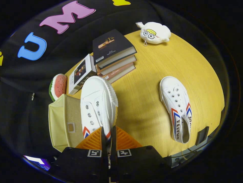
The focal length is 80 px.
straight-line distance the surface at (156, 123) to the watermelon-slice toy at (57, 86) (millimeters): 660
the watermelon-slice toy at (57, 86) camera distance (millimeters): 486
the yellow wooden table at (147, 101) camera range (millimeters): 294
